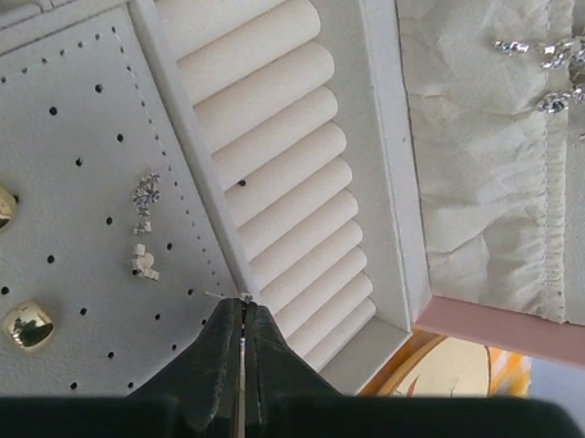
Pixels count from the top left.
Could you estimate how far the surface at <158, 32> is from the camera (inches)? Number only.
4.6

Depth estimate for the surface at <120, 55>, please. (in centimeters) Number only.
11.2

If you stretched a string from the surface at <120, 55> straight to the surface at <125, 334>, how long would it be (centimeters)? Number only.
6.9

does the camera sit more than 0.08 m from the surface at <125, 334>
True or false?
true

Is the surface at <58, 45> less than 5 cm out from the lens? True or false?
false

